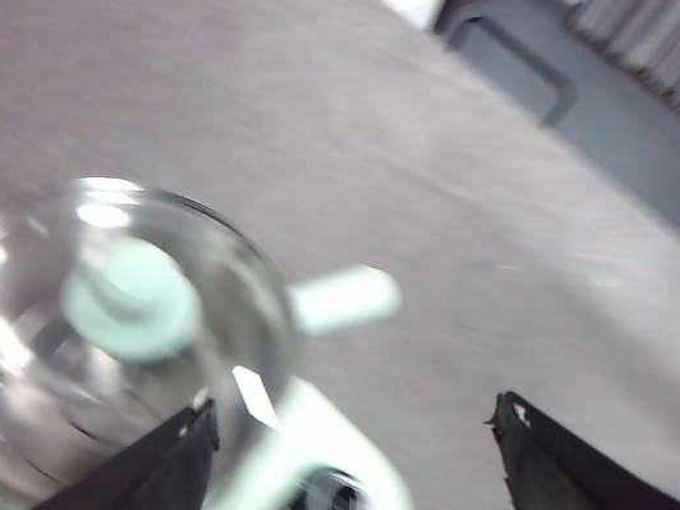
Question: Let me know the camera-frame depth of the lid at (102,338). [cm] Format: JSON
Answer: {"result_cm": 24.3}

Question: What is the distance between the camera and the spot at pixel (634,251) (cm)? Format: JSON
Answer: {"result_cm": 69.0}

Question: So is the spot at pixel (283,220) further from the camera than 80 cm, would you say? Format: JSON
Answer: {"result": false}

